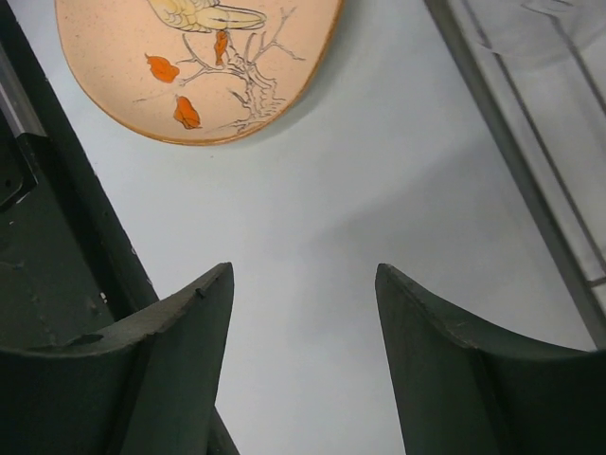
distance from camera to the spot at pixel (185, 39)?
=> That's 24.9 centimetres.
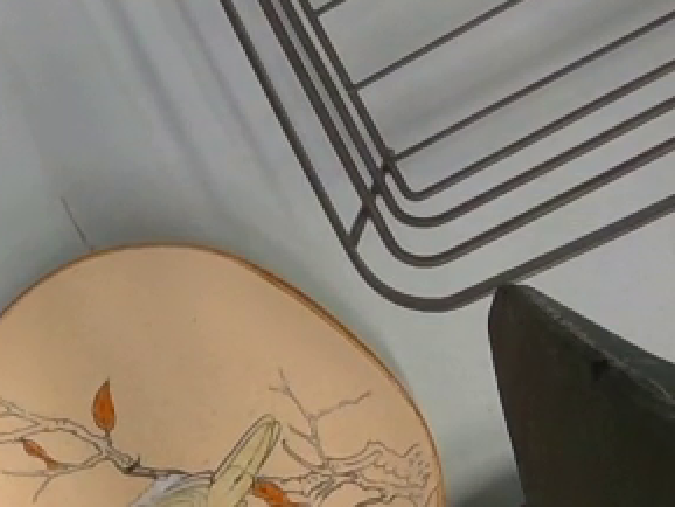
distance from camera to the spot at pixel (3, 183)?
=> That's 36.3 centimetres.
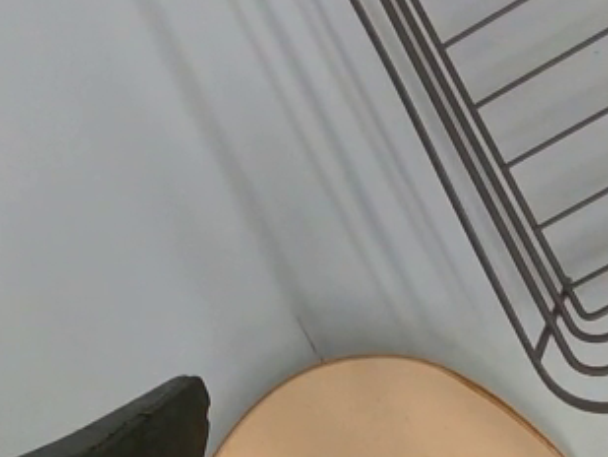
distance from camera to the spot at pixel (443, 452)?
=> That's 35.3 centimetres.
